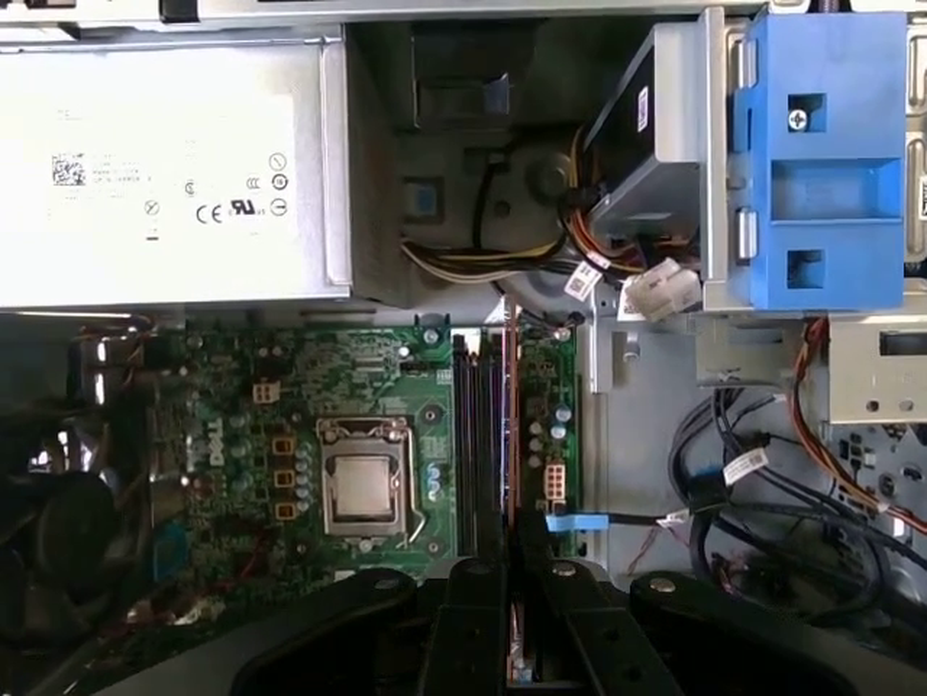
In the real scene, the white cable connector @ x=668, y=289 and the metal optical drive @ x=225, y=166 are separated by 0.15 metres, point to point.
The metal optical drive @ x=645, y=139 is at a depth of 0.18 metres.
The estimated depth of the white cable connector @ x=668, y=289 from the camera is 0.20 metres.
